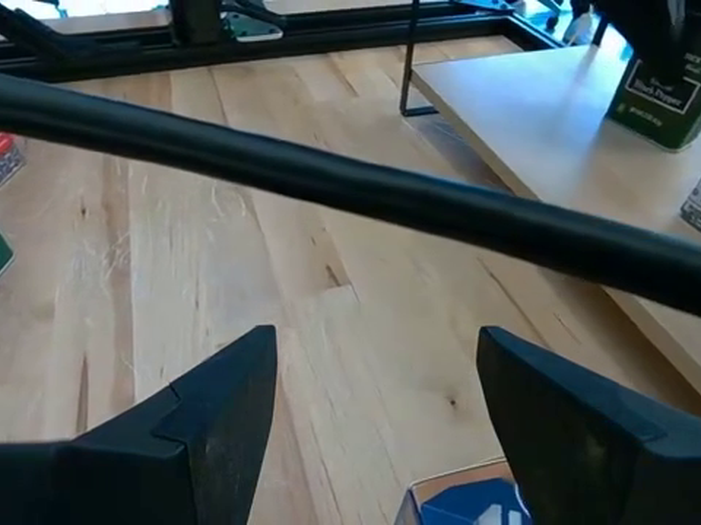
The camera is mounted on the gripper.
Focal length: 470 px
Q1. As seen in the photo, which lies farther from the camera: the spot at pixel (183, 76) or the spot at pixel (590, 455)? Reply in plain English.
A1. Farther: the spot at pixel (183, 76)

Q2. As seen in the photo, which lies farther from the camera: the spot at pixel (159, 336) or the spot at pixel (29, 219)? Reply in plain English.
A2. Farther: the spot at pixel (29, 219)

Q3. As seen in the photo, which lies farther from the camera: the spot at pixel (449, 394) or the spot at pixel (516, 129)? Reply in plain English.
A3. Farther: the spot at pixel (516, 129)

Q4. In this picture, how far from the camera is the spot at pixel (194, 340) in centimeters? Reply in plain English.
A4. Approximately 26.2 cm.

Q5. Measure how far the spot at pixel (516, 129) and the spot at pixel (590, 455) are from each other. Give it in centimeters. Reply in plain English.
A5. I get 31.9 cm.

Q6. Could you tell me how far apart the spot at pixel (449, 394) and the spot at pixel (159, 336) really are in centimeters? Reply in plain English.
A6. Close to 16.2 cm.

